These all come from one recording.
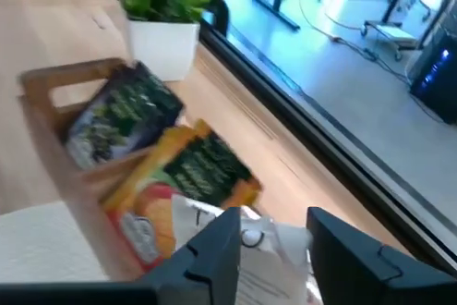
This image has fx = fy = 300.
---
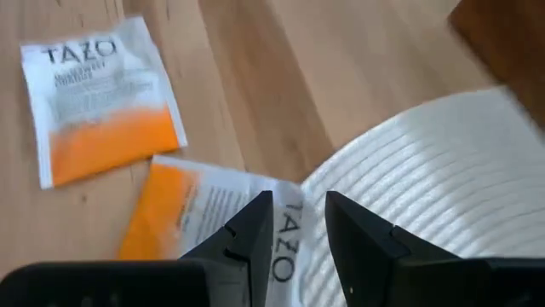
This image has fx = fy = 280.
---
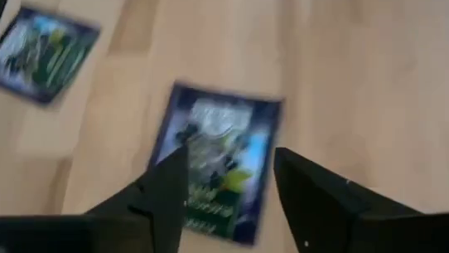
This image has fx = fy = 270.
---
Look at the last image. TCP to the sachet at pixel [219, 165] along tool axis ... 2.6cm
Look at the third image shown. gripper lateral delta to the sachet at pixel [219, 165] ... 0.6cm to the left
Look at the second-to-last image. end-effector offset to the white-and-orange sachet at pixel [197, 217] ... 4.5cm to the left, 1.2cm down and 0.8cm forward
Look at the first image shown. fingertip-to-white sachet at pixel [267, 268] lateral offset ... 0.4cm to the left
